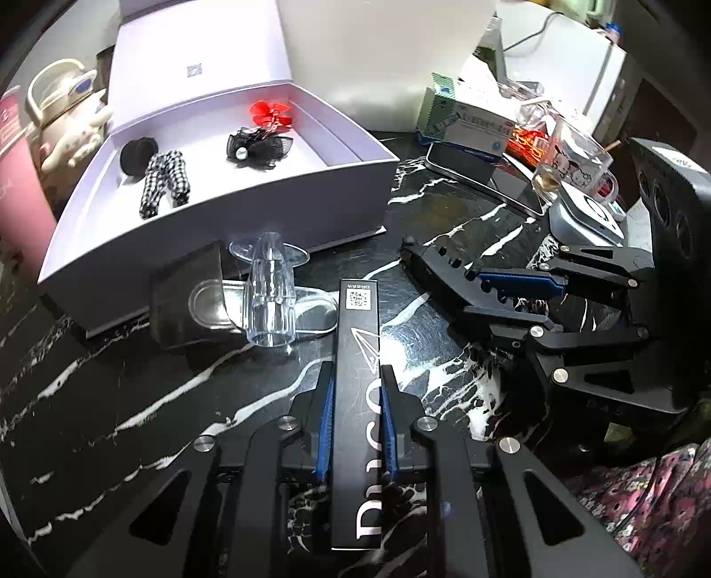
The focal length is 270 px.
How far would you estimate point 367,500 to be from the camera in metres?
0.08

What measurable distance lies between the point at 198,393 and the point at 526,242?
10.92 inches

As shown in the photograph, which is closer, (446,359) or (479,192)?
(446,359)

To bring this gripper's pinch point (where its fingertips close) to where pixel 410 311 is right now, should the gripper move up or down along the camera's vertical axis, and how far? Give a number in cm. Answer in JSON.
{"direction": "up", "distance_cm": 2.8}

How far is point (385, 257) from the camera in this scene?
0.578 ft

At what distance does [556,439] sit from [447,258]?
0.14 metres

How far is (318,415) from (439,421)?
0.04 meters

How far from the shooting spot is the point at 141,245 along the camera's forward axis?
3.95 inches

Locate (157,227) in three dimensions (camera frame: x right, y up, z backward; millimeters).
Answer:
(-92, 34, -99)

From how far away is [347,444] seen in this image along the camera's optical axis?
0.09 metres

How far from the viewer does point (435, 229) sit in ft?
0.65

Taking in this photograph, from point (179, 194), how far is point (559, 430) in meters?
0.32

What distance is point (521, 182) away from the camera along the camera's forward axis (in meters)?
0.27

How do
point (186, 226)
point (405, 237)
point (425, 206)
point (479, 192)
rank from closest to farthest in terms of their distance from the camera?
point (186, 226)
point (405, 237)
point (425, 206)
point (479, 192)

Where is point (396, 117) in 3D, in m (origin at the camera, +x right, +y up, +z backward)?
(0.053, 0.227, -0.280)

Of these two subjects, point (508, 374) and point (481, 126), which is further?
point (481, 126)

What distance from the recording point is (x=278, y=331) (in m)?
0.11

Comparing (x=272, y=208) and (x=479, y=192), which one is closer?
(x=272, y=208)

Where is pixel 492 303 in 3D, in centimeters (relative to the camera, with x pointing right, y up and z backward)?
(8.0, -0.2, -14.4)

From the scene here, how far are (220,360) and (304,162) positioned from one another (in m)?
0.19

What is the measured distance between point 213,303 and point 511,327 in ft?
0.48

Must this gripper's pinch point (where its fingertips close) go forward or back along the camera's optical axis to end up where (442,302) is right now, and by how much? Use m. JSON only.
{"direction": "forward", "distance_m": 0.029}

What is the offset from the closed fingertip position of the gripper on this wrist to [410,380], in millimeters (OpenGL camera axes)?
(29, -6, -3)

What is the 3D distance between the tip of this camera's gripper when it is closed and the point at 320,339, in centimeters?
2.5

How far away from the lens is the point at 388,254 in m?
0.18

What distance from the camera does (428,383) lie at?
0.439ft

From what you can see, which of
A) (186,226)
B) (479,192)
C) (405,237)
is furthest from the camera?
(479,192)
